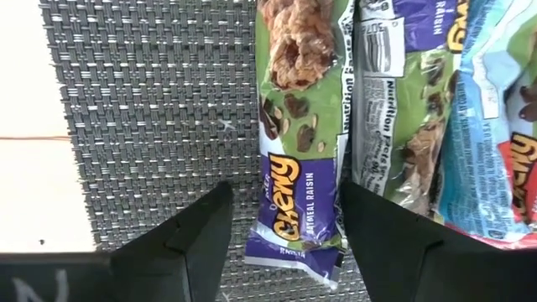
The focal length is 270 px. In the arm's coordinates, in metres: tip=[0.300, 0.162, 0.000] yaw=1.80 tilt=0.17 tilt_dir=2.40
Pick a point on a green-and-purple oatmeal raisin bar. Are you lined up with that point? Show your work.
Green-and-purple oatmeal raisin bar: pixel (298, 135)
Where the gripper would land: (292, 195)
Offset right in the picture ≈ -0.004 m
Offset up in the picture ≈ 0.029 m
Picture right, in the arm's axes = (cos(yaw), sin(yaw)) = (cos(1.80), sin(1.80)) = (-0.227, 0.974)
Picture up, in the arm's axes = (-sin(yaw), cos(yaw)) = (-0.974, -0.227)
Move = offset right × picture right + offset up × picture up = -0.004 × (-0.227, 0.974) + 0.029 × (-0.974, -0.227) = (-0.027, -0.010) m
Target = tip + move = (0.300, 0.162) + (-0.027, -0.010) = (0.273, 0.152) m
Length of the move = √((-0.027)² + (-0.010)²) = 0.029 m
Lined up (within 0.02 m)? 0.029 ≥ 0.02, so no
